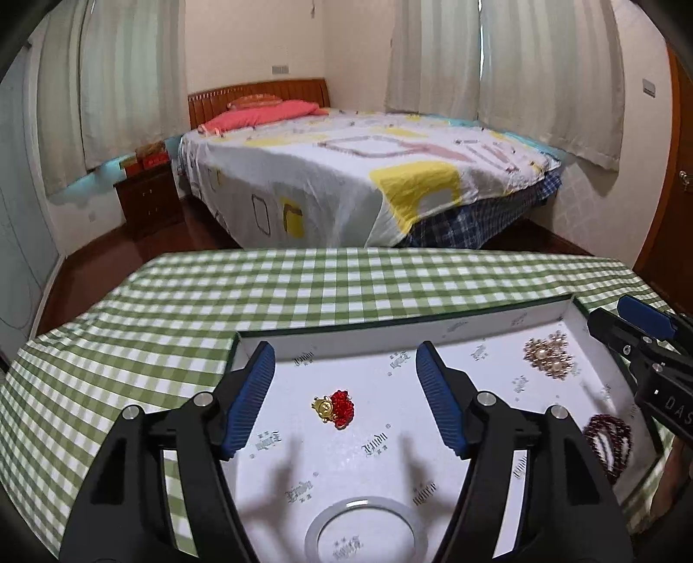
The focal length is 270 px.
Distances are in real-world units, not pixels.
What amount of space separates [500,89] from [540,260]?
56.11 inches

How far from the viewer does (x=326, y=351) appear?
20.6cm

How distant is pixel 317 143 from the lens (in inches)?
23.14

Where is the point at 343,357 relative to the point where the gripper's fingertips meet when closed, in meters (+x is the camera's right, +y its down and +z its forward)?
(-0.003, 0.027, 0.079)

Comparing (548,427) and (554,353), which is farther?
(554,353)

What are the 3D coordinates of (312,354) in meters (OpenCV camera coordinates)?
(-0.027, 0.059, 0.207)

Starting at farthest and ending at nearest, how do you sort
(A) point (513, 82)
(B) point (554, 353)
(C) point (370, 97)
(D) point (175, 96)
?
(C) point (370, 97) → (D) point (175, 96) → (A) point (513, 82) → (B) point (554, 353)

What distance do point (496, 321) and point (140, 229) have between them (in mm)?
2101

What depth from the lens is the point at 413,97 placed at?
1.538m

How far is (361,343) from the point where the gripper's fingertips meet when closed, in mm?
76

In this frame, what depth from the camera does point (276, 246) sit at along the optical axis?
0.679 metres

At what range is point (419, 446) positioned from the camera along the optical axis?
14.8cm

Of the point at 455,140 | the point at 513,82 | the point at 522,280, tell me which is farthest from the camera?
the point at 513,82

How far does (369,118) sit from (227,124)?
3.138 feet

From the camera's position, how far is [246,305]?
0.284 meters

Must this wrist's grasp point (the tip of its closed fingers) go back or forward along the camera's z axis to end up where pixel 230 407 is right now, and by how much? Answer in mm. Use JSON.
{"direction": "back", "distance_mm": 59}

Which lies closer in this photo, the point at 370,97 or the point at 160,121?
the point at 160,121

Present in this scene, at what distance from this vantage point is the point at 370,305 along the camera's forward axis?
28.0 cm

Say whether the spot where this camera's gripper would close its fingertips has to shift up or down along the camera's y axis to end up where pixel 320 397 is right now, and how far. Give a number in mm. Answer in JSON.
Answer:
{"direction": "down", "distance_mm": 51}

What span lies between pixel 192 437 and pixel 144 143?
7.428ft

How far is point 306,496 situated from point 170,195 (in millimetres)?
2012

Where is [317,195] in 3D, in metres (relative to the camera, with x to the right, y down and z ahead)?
(-0.053, -0.150, 0.457)

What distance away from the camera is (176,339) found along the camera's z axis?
230 millimetres

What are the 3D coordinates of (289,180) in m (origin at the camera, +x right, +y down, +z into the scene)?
(-0.118, -0.203, 0.514)

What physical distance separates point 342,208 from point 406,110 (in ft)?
5.665

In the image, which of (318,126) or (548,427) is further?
(318,126)

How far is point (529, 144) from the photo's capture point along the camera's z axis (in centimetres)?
109.5
